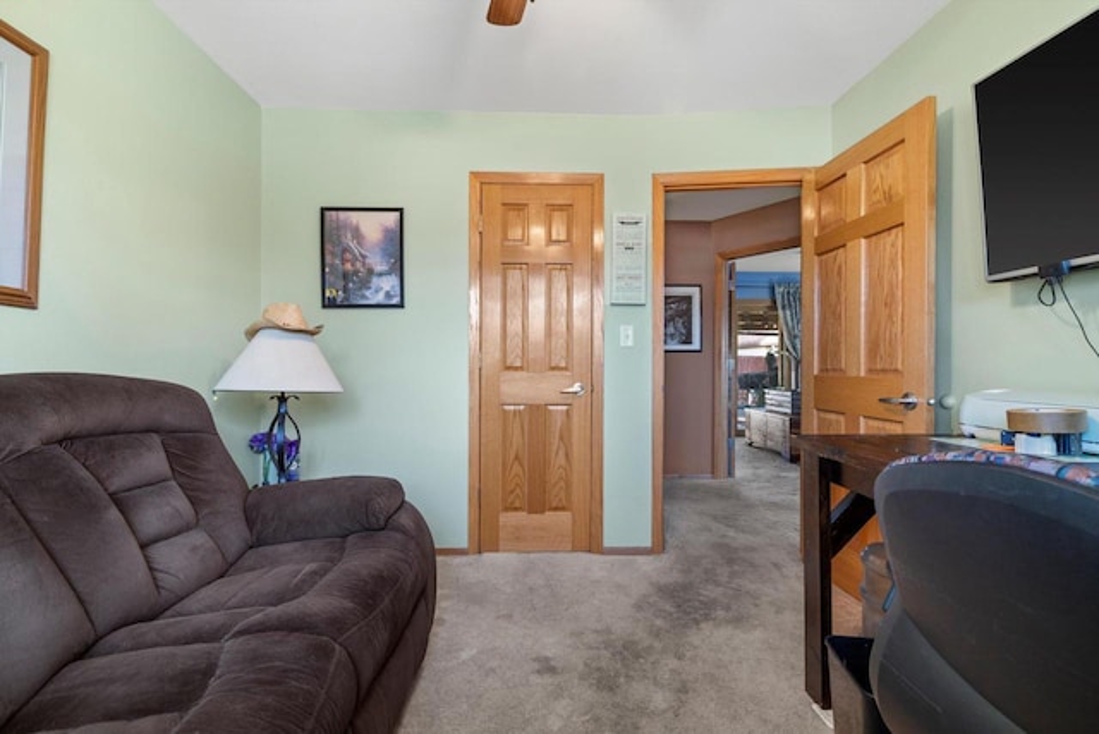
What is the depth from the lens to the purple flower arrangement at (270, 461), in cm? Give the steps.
Opposite edges: (265, 431), (265, 485)
Real size across the view ≈ 23.9 cm
Apparent size = 485 - 431 = 54 px
Focal length ≈ 500 px
Distance from the camera = focal length * real size / apparent size = 500 * 23.9 / 54 = 221.3 cm
